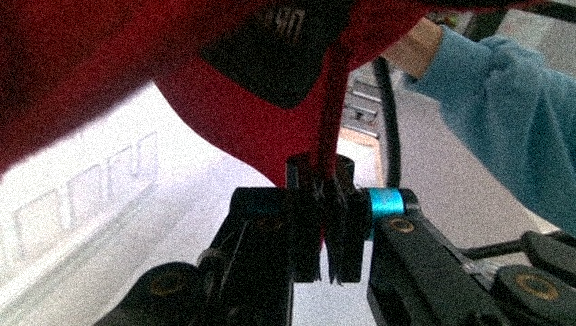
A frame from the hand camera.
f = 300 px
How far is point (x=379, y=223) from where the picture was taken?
72 millimeters
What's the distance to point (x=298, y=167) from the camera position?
97 millimeters
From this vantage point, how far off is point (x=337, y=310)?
254 millimeters
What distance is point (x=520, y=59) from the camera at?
237 millimeters
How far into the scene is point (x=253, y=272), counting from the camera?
57 millimeters
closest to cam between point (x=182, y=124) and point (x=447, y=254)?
point (x=447, y=254)
